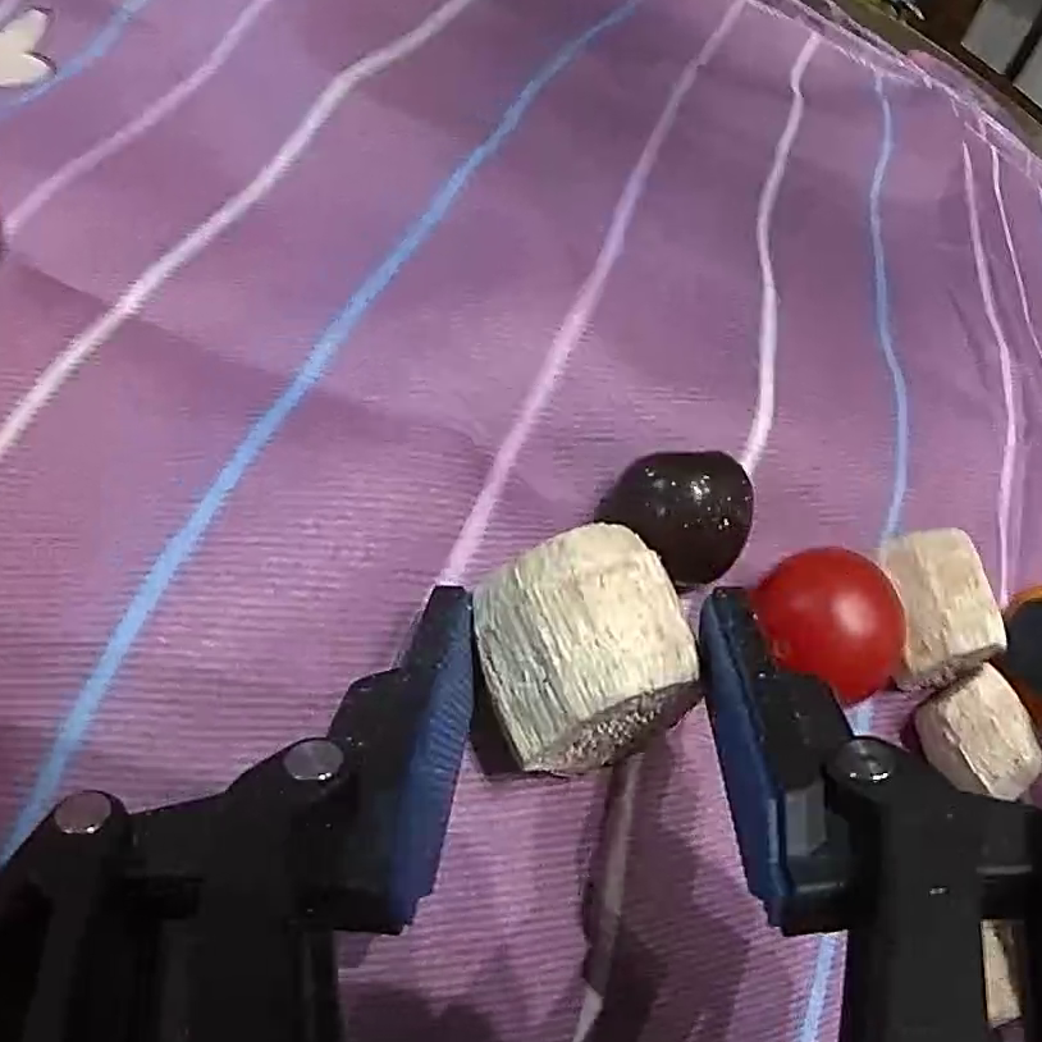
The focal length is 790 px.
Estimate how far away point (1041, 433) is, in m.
0.212
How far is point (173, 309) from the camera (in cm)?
14.2
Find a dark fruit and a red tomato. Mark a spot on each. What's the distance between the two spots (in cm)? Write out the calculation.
Dark fruit: pixel (681, 512), depth ≈ 13.9 cm
Red tomato: pixel (828, 621), depth ≈ 12.7 cm
Gap across the image ≈ 3.0 cm
Depth gap = 13.9 - 12.7 = 1.2 cm
Distance = sqrt(gap across the image^2 + depth gap^2) = sqrt(3.0^2 + 1.2^2) = 3.2 cm
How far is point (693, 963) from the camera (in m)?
0.103
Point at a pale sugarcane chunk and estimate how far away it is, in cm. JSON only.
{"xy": [589, 647], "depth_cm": 10.4}
